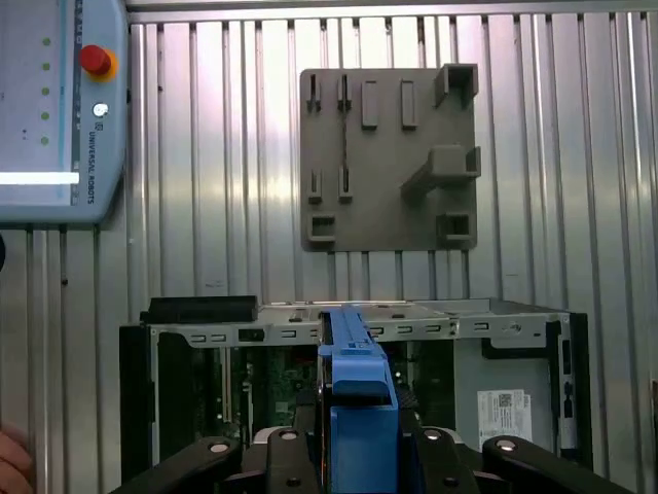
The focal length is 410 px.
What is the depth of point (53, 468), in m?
0.474
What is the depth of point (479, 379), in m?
0.326
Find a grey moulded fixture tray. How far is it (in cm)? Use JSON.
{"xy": [386, 154], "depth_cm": 48.2}
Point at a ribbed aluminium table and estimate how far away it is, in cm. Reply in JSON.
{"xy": [207, 206], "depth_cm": 48.8}
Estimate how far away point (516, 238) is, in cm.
49.1
